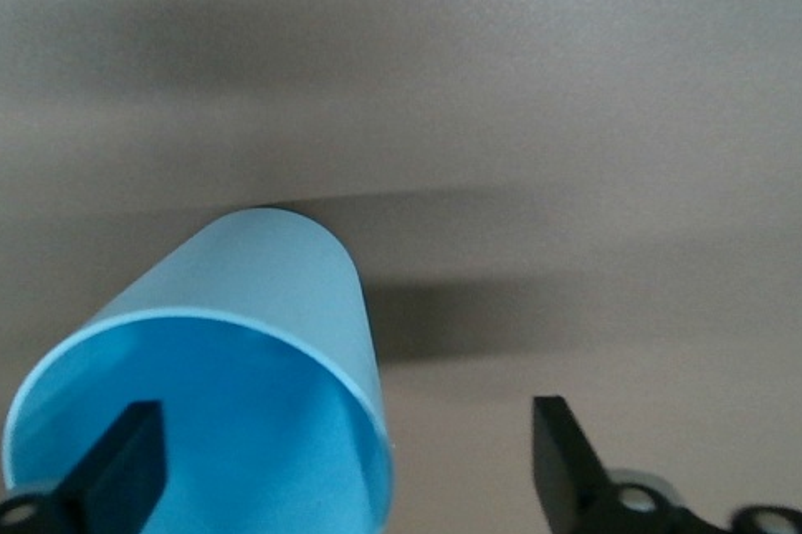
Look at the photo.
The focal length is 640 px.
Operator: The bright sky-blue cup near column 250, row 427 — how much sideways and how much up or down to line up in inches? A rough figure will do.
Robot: Left 1 inch / down 1 inch
